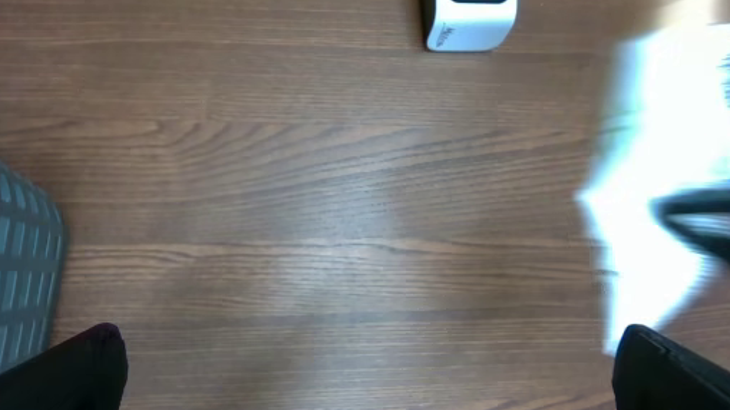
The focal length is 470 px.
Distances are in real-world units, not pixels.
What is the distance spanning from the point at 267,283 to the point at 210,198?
10.1 cm

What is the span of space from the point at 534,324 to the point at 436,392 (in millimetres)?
124

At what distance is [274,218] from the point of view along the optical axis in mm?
467

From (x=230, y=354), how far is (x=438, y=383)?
8.01 inches

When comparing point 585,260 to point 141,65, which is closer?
point 141,65

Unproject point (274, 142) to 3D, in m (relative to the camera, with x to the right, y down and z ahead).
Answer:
(-0.093, -0.065, 0.479)

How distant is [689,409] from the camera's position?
2.72 inches

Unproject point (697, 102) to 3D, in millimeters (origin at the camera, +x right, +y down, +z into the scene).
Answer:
(413, -127, 570)

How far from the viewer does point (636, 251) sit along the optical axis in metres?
0.524

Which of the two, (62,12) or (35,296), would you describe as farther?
(62,12)

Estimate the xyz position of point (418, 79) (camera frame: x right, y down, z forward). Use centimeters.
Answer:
(5.9, -14.0, 51.6)

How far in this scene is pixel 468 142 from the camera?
0.513 m

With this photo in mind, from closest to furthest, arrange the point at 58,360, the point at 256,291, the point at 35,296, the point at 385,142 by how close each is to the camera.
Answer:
the point at 58,360, the point at 35,296, the point at 256,291, the point at 385,142

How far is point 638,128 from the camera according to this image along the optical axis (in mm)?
551

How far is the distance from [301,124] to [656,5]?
0.483 m

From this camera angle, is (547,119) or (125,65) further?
(547,119)

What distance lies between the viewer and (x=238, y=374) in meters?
0.439

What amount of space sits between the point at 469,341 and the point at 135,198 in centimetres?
36.0

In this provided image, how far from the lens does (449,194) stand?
50.0 centimetres

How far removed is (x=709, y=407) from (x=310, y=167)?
1.421 ft

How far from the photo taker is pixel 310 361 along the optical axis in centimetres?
45.1

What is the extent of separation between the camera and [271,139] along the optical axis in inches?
18.85

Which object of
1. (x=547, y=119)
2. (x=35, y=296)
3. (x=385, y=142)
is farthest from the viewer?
(x=547, y=119)
